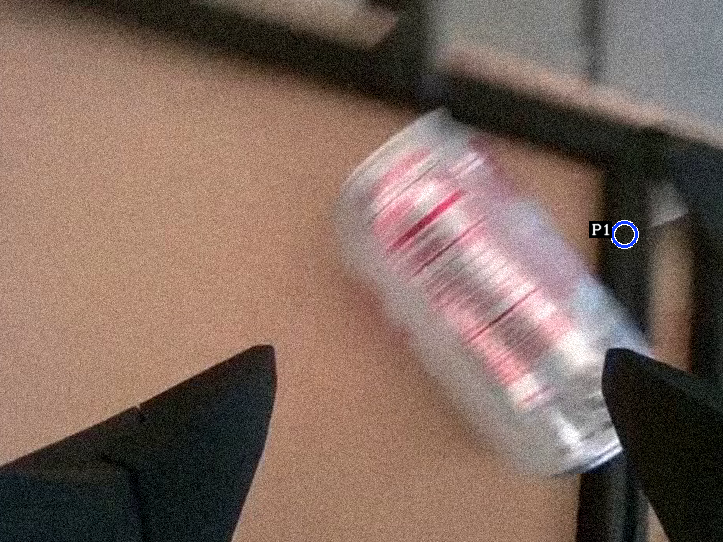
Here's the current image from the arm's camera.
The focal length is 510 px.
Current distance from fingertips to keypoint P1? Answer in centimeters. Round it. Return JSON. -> {"estimate_cm": 16}
